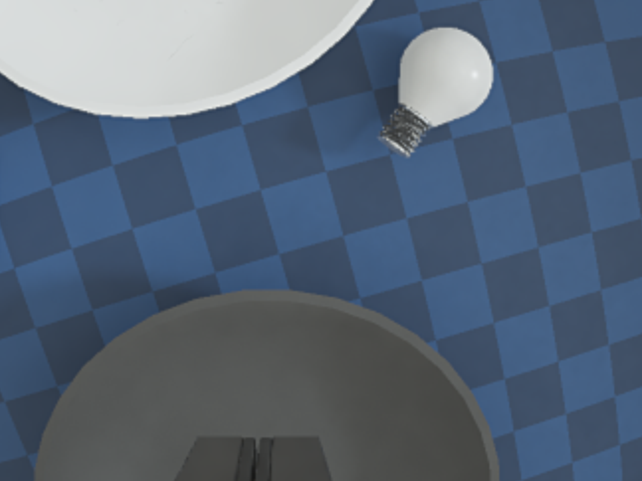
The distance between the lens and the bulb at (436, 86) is 18.5 cm.
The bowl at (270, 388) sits 21.3 cm from the camera.
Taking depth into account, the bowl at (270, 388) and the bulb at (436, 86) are 10.6 cm apart.
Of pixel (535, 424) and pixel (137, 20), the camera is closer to pixel (137, 20).
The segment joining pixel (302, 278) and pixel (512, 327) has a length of 7.3 cm.
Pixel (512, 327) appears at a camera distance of 22.3 cm.
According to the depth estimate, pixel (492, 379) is 22.4 cm from the camera.
